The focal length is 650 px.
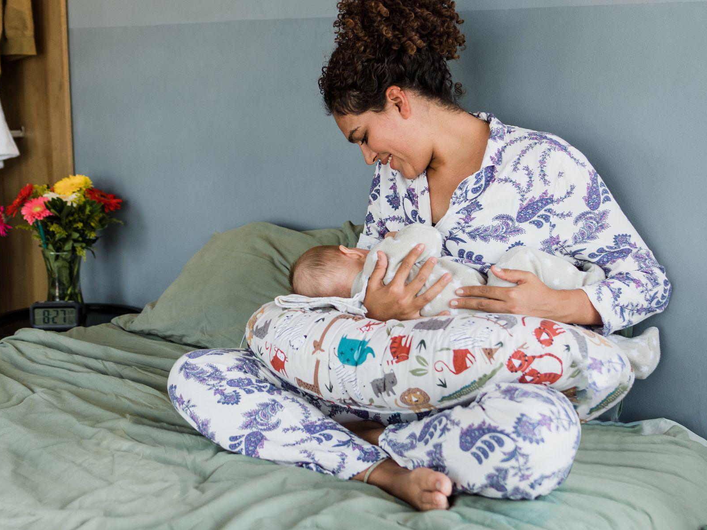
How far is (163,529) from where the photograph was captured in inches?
34.8

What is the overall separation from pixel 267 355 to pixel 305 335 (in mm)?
104

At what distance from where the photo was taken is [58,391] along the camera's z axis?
56.3 inches

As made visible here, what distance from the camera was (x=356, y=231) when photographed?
1924 millimetres

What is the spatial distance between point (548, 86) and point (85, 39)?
79.0 inches

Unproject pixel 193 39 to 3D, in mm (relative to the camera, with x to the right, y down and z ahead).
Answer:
(-575, -810, 2333)

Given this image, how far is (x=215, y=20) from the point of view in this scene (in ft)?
7.43

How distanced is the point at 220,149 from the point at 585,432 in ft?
5.25

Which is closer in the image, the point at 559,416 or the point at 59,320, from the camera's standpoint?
the point at 559,416

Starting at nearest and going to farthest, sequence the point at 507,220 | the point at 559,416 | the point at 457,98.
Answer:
the point at 559,416 → the point at 507,220 → the point at 457,98

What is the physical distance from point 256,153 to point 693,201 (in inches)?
55.6

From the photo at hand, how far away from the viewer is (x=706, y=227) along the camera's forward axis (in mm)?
1256

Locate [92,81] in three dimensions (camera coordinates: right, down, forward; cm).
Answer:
(-107, -76, 267)

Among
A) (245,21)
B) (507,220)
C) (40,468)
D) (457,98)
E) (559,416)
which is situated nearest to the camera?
(559,416)

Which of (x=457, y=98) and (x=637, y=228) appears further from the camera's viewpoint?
(x=457, y=98)

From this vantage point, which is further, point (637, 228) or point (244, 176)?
point (244, 176)

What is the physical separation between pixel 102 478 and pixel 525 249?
2.82 ft

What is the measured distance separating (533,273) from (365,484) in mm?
497

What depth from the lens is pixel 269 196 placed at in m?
2.23

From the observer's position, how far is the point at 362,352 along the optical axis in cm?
105

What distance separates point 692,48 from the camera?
49.1 inches

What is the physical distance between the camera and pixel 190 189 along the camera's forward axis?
242 centimetres

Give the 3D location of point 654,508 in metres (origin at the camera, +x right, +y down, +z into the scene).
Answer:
(0.45, 0.36, 0.96)
